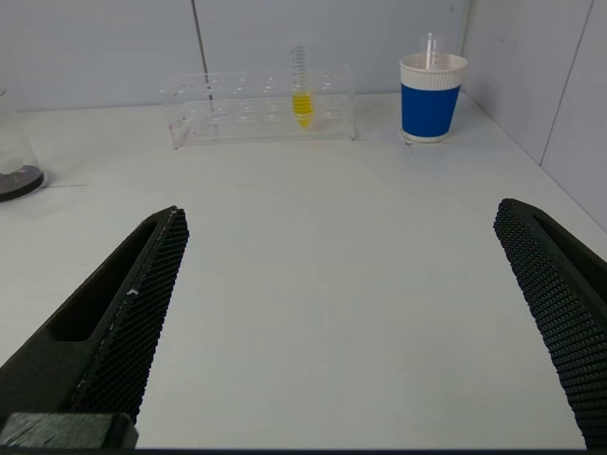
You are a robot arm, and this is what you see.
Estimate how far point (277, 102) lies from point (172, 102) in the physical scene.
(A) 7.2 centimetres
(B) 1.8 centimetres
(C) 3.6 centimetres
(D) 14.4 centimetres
D
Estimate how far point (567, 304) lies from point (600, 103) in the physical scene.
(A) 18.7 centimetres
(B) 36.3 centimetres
B
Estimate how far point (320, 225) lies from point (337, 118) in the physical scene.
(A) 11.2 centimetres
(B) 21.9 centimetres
B
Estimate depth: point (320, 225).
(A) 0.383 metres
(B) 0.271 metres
A
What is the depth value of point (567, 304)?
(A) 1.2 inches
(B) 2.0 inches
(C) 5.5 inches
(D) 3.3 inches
D
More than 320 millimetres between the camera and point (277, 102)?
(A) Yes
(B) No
A
